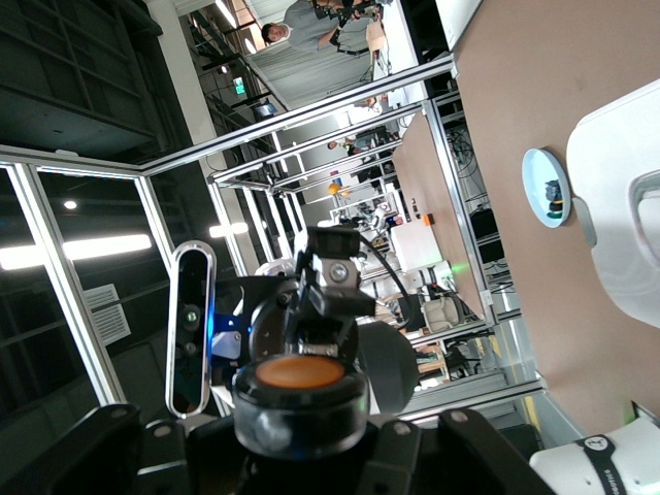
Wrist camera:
range to the surface at (x=126, y=168): 134.9 cm
range to the surface at (x=287, y=323): 22.2 cm
range to the surface at (x=232, y=459): 10.8 cm
